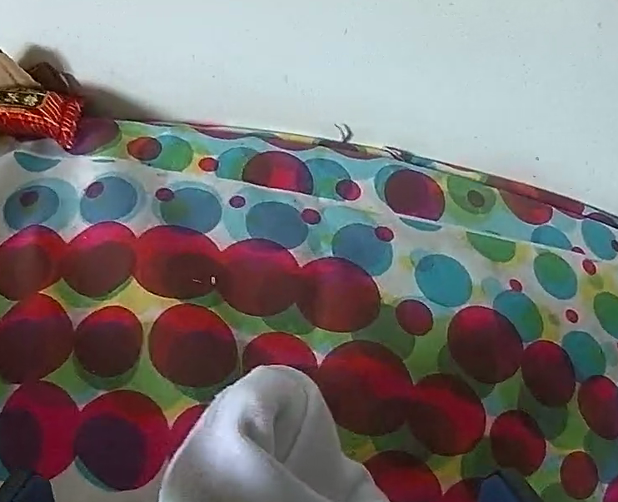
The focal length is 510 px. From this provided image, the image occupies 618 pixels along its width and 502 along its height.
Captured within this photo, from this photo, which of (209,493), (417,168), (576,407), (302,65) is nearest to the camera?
(209,493)

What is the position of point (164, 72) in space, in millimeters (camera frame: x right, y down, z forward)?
(-63, -83, 217)

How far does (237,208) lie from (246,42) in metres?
0.07

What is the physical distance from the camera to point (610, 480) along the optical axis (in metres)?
0.16

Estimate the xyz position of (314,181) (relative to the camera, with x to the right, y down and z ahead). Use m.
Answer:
(0.003, -0.030, 0.221)

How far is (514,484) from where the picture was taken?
94 millimetres

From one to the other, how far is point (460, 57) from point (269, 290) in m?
0.12

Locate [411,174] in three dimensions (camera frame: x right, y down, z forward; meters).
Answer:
(0.047, -0.035, 0.230)

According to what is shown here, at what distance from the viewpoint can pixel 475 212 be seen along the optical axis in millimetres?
226

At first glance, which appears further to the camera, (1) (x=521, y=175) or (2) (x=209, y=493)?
(1) (x=521, y=175)

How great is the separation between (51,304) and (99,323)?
0.02 meters

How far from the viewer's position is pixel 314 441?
110mm

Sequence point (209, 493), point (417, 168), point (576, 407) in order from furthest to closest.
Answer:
point (417, 168) > point (576, 407) > point (209, 493)

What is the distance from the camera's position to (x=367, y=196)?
0.22 m

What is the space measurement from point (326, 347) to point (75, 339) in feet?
0.28

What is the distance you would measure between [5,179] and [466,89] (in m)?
0.20

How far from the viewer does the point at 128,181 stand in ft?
0.67

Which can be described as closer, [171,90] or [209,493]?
[209,493]

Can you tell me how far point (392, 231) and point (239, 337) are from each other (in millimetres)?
79

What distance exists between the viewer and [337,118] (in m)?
0.23

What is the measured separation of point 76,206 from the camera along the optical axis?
19.4 centimetres

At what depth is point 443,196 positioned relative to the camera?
227mm

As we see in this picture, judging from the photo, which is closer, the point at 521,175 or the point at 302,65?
the point at 302,65
